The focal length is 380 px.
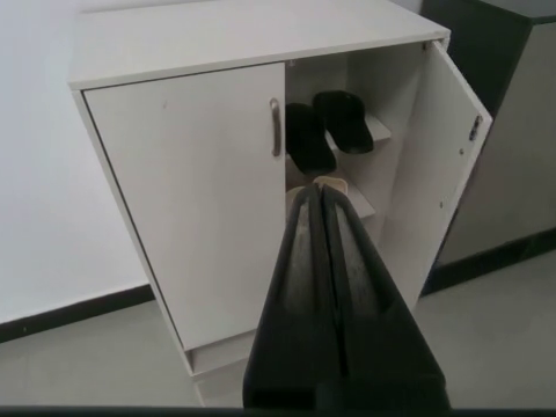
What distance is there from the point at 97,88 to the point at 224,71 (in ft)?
0.462

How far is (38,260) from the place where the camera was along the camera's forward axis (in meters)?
0.885

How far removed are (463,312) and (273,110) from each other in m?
0.891

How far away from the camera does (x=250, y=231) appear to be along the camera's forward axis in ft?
2.146

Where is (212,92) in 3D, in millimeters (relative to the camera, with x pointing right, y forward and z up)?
(-80, 467, 143)

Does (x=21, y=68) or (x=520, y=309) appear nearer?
(x=21, y=68)

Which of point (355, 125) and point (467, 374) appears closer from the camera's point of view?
point (355, 125)

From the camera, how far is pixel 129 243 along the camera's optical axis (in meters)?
0.930

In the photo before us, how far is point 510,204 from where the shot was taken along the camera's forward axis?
36.67 inches

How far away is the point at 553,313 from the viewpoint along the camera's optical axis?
107.6 cm

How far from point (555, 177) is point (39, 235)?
4.078 feet

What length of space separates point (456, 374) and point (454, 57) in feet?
2.512

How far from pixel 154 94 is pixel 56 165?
1.404ft

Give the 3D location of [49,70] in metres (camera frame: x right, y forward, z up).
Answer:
(-0.383, 0.643, 0.232)

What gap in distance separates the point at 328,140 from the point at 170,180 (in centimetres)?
31.1

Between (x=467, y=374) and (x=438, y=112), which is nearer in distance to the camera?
(x=438, y=112)

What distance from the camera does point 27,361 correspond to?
38.04 inches

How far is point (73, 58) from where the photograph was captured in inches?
17.64

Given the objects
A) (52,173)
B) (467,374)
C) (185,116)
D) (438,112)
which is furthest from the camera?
(467,374)

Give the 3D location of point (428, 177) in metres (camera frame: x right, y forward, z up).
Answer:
(0.265, 0.660, 0.054)

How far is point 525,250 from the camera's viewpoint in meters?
1.172

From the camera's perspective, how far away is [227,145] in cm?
52.5

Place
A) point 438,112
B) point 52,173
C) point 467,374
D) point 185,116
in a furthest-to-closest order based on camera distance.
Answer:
point 467,374
point 52,173
point 438,112
point 185,116
